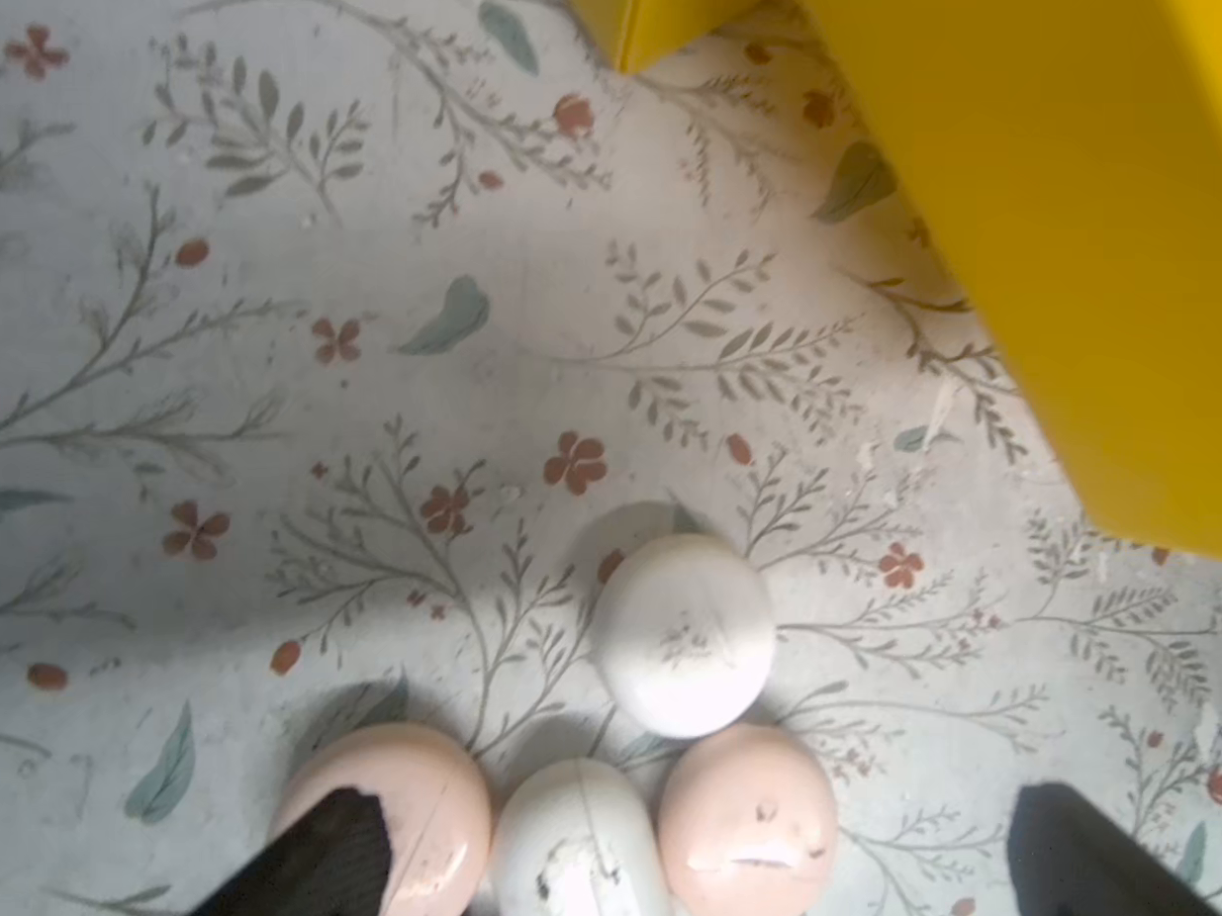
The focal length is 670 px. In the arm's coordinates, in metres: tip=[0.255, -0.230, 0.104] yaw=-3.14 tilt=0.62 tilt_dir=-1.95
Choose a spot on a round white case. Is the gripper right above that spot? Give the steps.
Round white case: pixel (681, 635)
Spot straight below the gripper: (614, 689)
Offset right in the picture ≈ 0.016 m
Offset up in the picture ≈ 0.012 m
Picture right, in the arm's axes = (cos(yaw), sin(yaw)) = (cos(-3.14), sin(-3.14)) = (-1.000, -0.002)
Picture up, in the arm's axes = (-sin(yaw), cos(yaw)) = (0.002, -1.000)
Move = offset right × picture right + offset up × picture up = 0.016 × (-1.000, -0.002) + 0.012 × (0.002, -1.000) = (-0.016, -0.012) m
Target = tip + move = (0.255, -0.230) + (-0.016, -0.012) = (0.239, -0.242) m
Distance to move = √((-0.016)² + (-0.012)²) = 0.02000 m
Lined up (within 0.02 m)? 0.02000 ≥ 0.02, so no
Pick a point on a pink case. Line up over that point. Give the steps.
Pink case: pixel (752, 827)
Spot straight below the gripper: (614, 689)
Offset right in the picture ≈ 0.035 m
Offset up in the picture ≈ -0.033 m
Picture right, in the arm's axes = (cos(yaw), sin(yaw)) = (cos(-3.14), sin(-3.14)) = (-1.000, -0.002)
Picture up, in the arm's axes = (-sin(yaw), cos(yaw)) = (0.002, -1.000)
Move = offset right × picture right + offset up × picture up = 0.035 × (-1.000, -0.002) + (-0.033) × (0.002, -1.000) = (-0.035, 0.033) m
Target = tip + move = (0.255, -0.230) + (-0.035, 0.033) = (0.220, -0.197) m
Distance to move = √((-0.035)² + 0.033²) = 0.048 m
Lined up already (within 0.02 m)? 0.048 ≥ 0.02, so no
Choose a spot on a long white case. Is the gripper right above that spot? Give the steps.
Long white case: pixel (585, 887)
Spot straight below the gripper: (614, 689)
Offset right in the picture ≈ -0.008 m
Offset up in the picture ≈ -0.041 m
Picture right, in the arm's axes = (cos(yaw), sin(yaw)) = (cos(-3.14), sin(-3.14)) = (-1.000, -0.002)
Picture up, in the arm's axes = (-sin(yaw), cos(yaw)) = (0.002, -1.000)
Move = offset right × picture right + offset up × picture up = -0.008 × (-1.000, -0.002) + (-0.041) × (0.002, -1.000) = (0.008, 0.041) m
Target = tip + move = (0.255, -0.230) + (0.008, 0.041) = (0.263, -0.189) m
Distance to move = √(0.008² + 0.041²) = 0.042 m
Lined up (within 0.02 m)? 0.042 ≥ 0.02, so no
